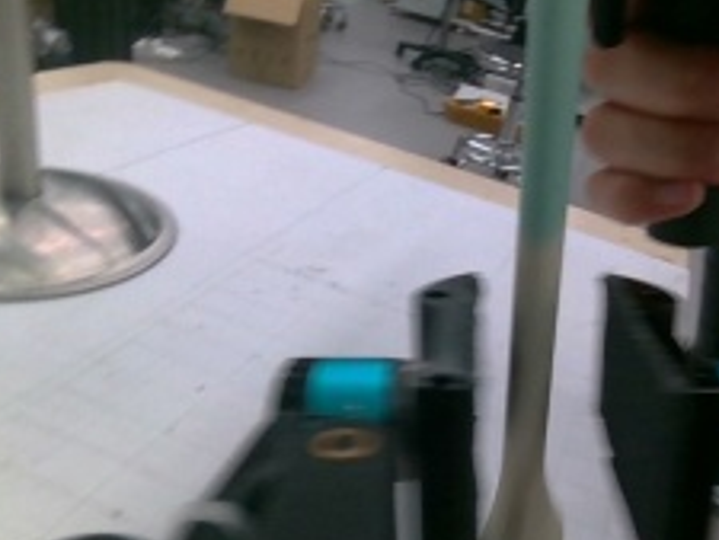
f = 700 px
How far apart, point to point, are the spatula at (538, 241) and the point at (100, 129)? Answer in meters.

0.501 m

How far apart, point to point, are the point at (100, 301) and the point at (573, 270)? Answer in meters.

0.281 m

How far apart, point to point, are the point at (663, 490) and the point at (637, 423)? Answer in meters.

0.011 m

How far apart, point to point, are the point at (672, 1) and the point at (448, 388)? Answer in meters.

0.125 m

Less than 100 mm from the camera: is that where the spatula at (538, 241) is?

yes

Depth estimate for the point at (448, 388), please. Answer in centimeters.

7.9 cm

